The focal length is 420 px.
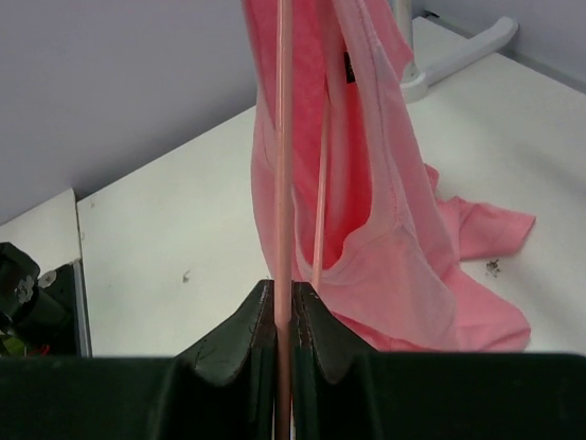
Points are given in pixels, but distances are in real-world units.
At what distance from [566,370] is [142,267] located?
58.0 cm

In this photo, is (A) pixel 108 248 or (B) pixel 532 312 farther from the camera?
(A) pixel 108 248

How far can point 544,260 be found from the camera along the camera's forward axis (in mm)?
414

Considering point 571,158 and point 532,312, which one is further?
point 571,158

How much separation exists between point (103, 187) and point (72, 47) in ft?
0.81

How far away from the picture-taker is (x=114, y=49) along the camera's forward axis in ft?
2.05

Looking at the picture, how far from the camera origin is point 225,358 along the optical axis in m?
0.08

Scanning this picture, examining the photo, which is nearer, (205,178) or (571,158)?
(571,158)

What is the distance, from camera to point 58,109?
64.2cm

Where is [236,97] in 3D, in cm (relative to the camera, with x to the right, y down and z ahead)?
(-10.1, -22.1, 75.6)

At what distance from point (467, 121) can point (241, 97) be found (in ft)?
1.28

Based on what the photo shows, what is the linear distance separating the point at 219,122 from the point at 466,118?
16.60 inches

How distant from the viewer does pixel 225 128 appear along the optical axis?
72.2 centimetres

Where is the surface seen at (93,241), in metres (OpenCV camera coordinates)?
(-0.306, 0.033, 0.631)

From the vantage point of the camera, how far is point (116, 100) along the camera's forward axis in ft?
2.20

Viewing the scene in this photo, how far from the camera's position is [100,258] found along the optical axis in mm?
601

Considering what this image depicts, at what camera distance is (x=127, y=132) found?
2.329 feet
